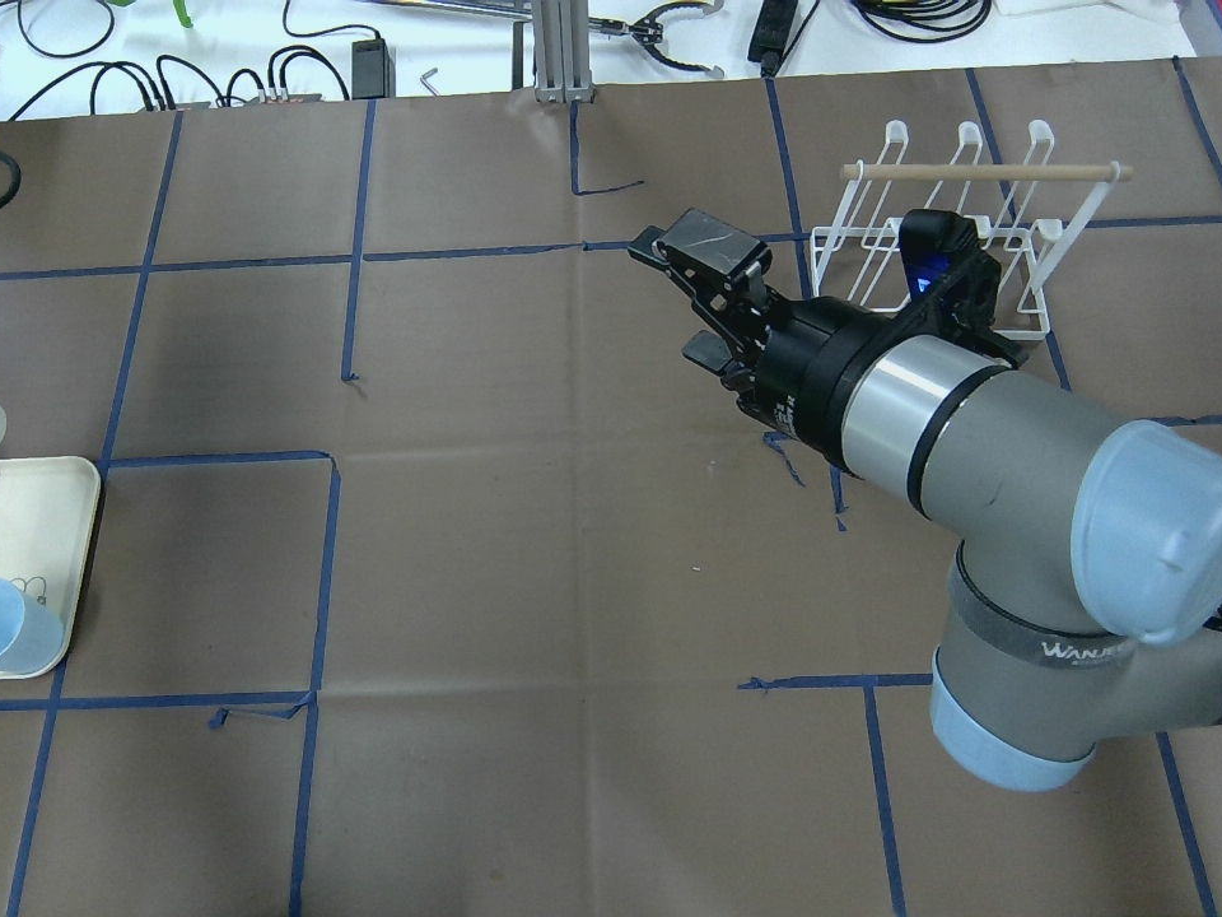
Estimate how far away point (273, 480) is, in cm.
89.1
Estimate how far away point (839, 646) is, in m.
0.791
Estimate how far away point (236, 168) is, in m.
1.056
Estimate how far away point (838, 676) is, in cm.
77.7
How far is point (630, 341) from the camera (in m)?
0.930
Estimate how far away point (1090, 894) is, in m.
0.701
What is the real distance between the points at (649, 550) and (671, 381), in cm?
18.3
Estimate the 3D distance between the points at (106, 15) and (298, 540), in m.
0.938
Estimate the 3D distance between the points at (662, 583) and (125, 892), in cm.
52.4
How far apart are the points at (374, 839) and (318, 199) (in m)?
0.697
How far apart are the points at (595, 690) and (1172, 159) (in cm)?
86.7
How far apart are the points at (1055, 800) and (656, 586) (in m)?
0.369
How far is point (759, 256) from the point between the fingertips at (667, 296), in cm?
12.0
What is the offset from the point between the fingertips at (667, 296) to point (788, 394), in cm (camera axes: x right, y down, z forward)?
4.5, 7.0, -11.9
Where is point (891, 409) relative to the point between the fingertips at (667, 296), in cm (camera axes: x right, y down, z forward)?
7.9, 8.0, -16.4
